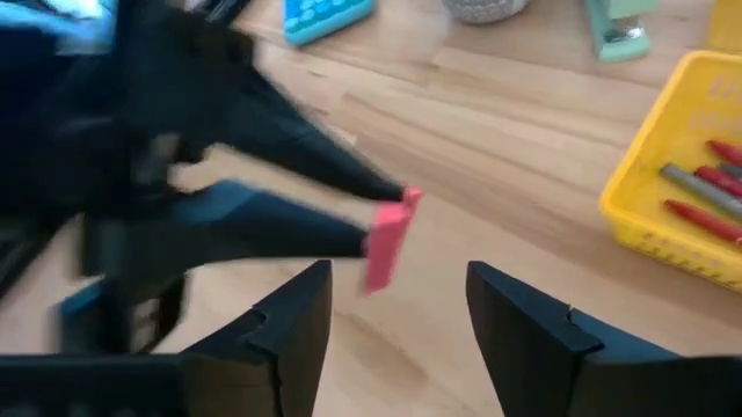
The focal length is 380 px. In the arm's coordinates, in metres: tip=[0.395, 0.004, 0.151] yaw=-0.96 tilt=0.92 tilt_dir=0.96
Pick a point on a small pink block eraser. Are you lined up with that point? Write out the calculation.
Small pink block eraser: at (392, 219)
Where the gripper would land if lowered straight down: (489, 348)
Error right in the picture ~ 0.000 m
Error up in the picture ~ 0.014 m
Picture right, in the arm's axes = (cos(yaw), sin(yaw)) = (cos(-0.96), sin(-0.96)) = (0.574, -0.819)
Picture up, in the arm's axes = (-sin(yaw), cos(yaw)) = (0.819, 0.574)
Move = error right * picture right + error up * picture up = 0.000 * (0.574, -0.819) + 0.014 * (0.819, 0.574) = (0.011, 0.008) m
Goal = tip + move = (0.395, 0.004) + (0.011, 0.008) = (0.406, 0.012) m
Length of the move = sqrt(0.011**2 + 0.008**2) = 0.014 m
Lined up (within 0.02 m)? 0.014 < 0.02, so yes
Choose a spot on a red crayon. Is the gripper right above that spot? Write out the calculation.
Red crayon: at (702, 218)
Where the gripper would land if lowered straight down: (489, 348)
Error right in the picture ~ 0.129 m
Error up in the picture ~ 0.064 m
Picture right, in the arm's axes = (cos(yaw), sin(yaw)) = (cos(-0.96), sin(-0.96)) = (0.574, -0.819)
Picture up, in the arm's axes = (-sin(yaw), cos(yaw)) = (0.819, 0.574)
Move = error right * picture right + error up * picture up = 0.129 * (0.574, -0.819) + 0.064 * (0.819, 0.574) = (0.126, -0.069) m
Goal = tip + move = (0.395, 0.004) + (0.126, -0.069) = (0.521, -0.065) m
Length of the move = sqrt(0.126**2 + (-0.069)**2) = 0.144 m
Lined up (within 0.02 m)? 0.144 >= 0.02, so no
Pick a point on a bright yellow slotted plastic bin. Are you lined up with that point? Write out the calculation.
Bright yellow slotted plastic bin: at (693, 116)
Where the gripper would land if lowered straight down: (489, 348)
Error right in the picture ~ 0.144 m
Error up in the picture ~ 0.127 m
Picture right, in the arm's axes = (cos(yaw), sin(yaw)) = (cos(-0.96), sin(-0.96)) = (0.574, -0.819)
Picture up, in the arm's axes = (-sin(yaw), cos(yaw)) = (0.819, 0.574)
Move = error right * picture right + error up * picture up = 0.144 * (0.574, -0.819) + 0.127 * (0.819, 0.574) = (0.187, -0.045) m
Goal = tip + move = (0.395, 0.004) + (0.187, -0.045) = (0.582, -0.041) m
Length of the move = sqrt(0.187**2 + (-0.045)**2) = 0.192 m
Lined up (within 0.02 m)? 0.192 >= 0.02, so no
